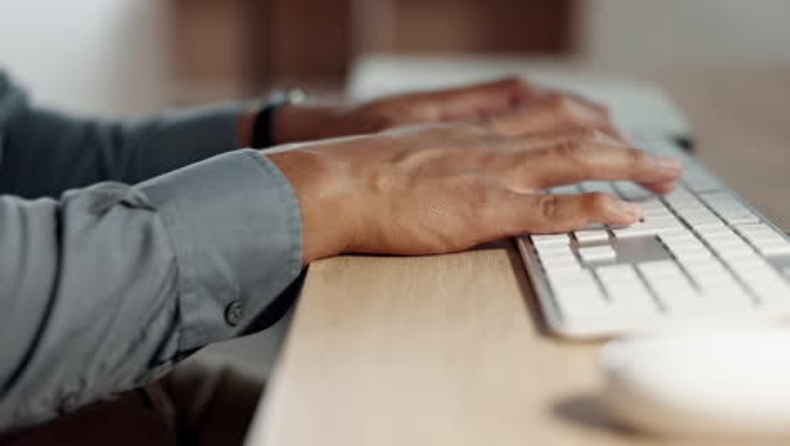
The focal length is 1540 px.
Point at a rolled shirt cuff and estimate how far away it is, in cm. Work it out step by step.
Pixel: (228, 240)
Endpoints: (223, 338), (233, 152)
Apparent size = √((233 − 223)² + (338 − 152)²) = 186 px
Real size ≈ 9.4 cm
Distance = focal length × real size / apparent size = 1540 × 9.4 / 186 = 77.8 cm
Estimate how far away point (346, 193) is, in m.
0.819
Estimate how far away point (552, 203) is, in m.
0.821
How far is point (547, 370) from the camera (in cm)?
65.2
